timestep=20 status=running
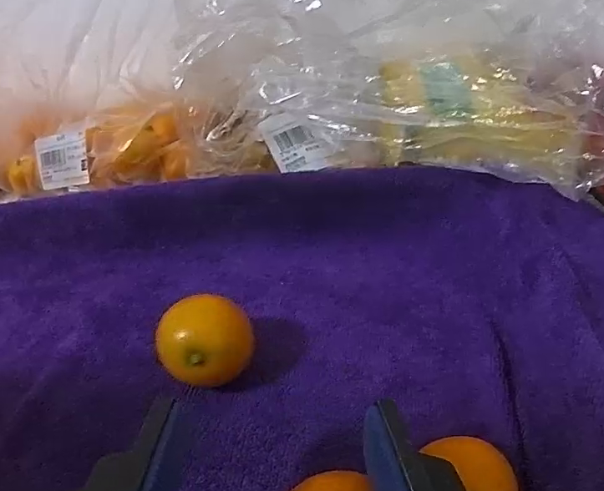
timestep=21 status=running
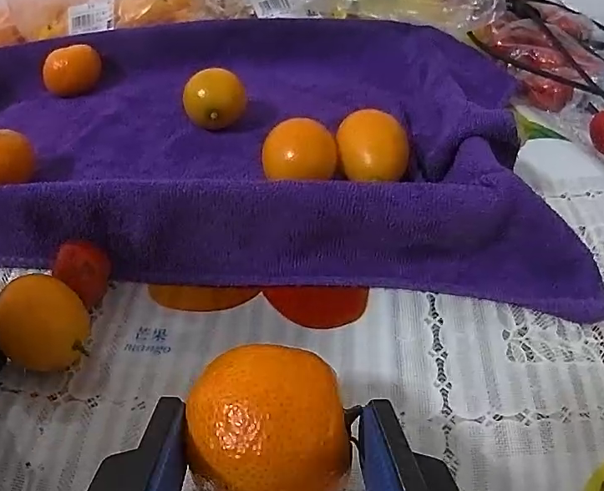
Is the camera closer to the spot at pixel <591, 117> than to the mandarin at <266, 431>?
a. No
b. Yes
a
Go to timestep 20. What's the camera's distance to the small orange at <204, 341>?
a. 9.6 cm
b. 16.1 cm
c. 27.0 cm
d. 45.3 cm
b
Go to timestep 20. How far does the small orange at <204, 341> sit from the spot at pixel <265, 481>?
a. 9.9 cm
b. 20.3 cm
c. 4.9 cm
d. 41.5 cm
c
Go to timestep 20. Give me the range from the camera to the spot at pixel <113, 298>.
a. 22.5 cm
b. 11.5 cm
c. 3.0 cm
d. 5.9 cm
a
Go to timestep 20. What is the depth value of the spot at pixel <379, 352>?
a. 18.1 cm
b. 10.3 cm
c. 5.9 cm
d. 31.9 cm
a
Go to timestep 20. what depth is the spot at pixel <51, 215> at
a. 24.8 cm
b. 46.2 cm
a
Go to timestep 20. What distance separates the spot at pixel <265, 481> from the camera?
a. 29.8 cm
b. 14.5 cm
b
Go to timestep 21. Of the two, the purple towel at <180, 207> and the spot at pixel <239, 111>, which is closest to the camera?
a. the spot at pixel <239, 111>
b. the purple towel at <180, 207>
b
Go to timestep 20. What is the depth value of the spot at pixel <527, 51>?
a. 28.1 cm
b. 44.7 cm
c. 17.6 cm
c
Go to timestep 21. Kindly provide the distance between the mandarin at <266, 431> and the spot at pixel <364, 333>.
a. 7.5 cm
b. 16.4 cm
a
